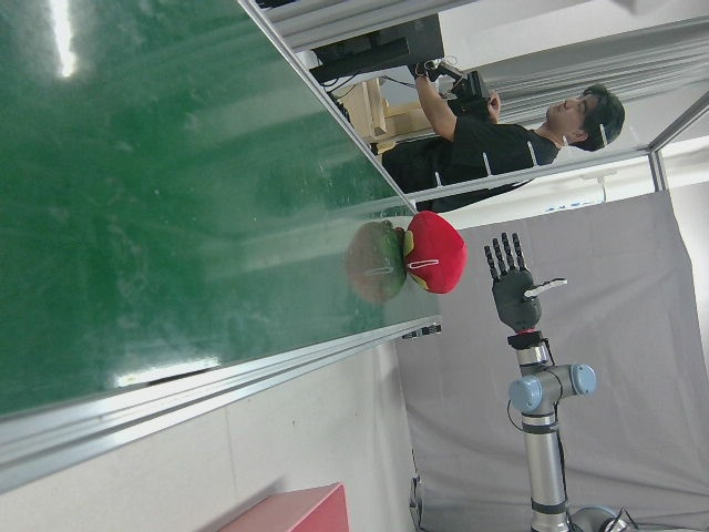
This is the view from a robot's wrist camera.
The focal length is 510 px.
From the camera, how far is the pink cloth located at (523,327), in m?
Not visible
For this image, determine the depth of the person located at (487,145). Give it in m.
1.87 m
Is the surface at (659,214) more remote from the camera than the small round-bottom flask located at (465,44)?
Small round-bottom flask not found
